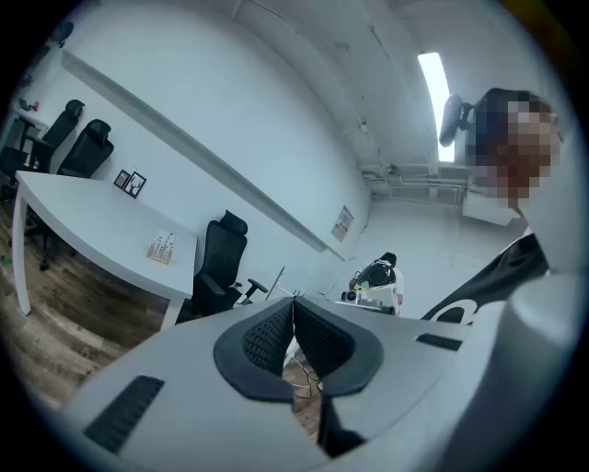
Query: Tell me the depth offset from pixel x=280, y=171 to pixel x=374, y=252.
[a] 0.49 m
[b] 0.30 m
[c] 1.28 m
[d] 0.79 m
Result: [d]
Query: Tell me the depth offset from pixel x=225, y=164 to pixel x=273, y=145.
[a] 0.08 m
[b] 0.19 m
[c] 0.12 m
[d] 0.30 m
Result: [b]
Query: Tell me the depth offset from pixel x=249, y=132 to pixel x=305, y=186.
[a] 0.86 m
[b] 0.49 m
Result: [b]
